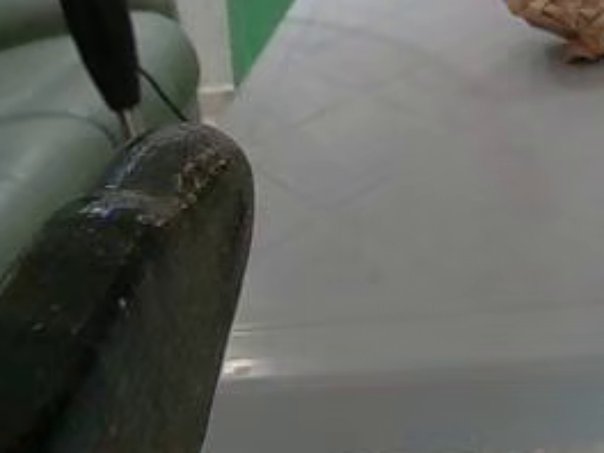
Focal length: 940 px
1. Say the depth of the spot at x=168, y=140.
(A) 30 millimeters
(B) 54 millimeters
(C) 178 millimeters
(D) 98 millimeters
D
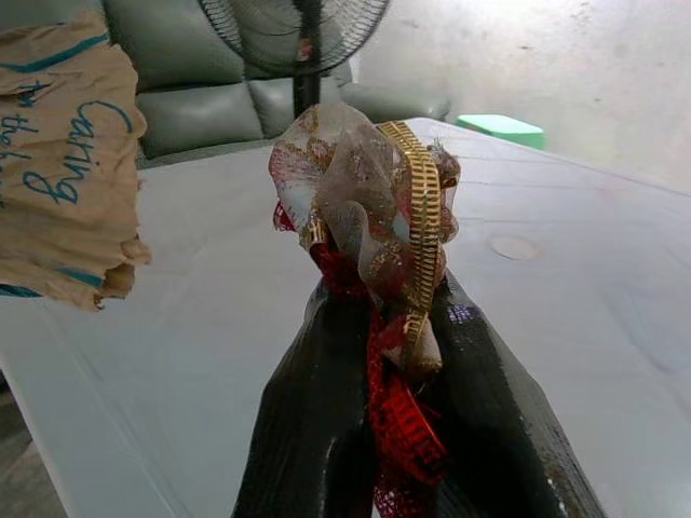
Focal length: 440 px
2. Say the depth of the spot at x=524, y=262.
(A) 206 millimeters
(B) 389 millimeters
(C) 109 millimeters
B
